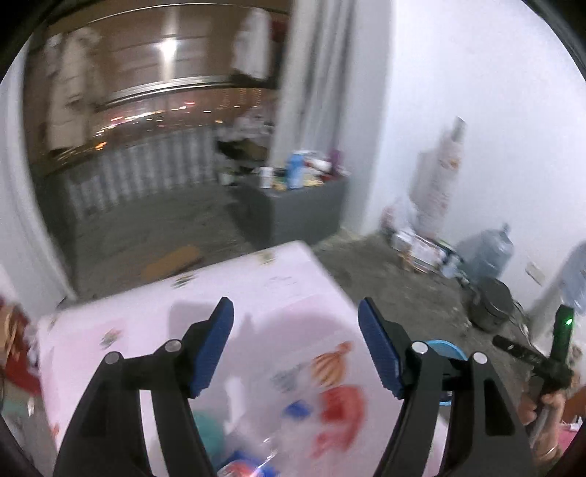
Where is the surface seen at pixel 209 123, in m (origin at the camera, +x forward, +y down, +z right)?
(1.785, -1.162, -0.788)

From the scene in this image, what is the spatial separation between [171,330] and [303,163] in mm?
861

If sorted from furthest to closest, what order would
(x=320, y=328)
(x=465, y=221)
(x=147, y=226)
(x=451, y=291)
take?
1. (x=147, y=226)
2. (x=465, y=221)
3. (x=451, y=291)
4. (x=320, y=328)

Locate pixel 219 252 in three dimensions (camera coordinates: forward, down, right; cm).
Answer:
(124.2, 3.6, -42.2)

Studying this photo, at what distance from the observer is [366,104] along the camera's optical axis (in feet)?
3.41

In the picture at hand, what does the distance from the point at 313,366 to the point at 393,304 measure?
2.684 feet

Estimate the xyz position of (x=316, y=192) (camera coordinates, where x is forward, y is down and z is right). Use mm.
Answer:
(1095, -267, 118)

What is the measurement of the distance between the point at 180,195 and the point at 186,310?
5.892 ft

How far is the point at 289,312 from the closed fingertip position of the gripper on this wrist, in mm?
275

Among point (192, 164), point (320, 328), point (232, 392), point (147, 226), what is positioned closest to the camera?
point (232, 392)

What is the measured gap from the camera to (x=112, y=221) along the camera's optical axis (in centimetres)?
146.7

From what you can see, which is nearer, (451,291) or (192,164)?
(451,291)

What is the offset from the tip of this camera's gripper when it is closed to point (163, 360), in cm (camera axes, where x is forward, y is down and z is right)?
(-6.8, 0.6, -4.6)

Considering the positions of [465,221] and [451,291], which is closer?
[451,291]

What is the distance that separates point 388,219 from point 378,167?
0.39 meters

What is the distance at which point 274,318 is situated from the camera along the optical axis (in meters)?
0.38

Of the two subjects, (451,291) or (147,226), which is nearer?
(451,291)

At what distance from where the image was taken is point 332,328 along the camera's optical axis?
0.37 metres

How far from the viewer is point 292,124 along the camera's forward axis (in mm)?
1140

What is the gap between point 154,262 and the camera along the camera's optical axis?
1131 millimetres

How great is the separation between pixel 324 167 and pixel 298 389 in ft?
3.58

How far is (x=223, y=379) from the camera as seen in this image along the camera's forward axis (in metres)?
0.28

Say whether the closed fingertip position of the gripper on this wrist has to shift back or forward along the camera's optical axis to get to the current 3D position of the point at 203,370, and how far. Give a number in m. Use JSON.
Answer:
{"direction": "back", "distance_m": 0.060}

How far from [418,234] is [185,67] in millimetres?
2377

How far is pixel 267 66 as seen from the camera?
3.999 ft

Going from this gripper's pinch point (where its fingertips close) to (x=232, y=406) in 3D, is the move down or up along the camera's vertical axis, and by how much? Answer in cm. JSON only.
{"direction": "down", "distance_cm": 18.8}

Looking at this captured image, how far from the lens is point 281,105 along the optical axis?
1.03m
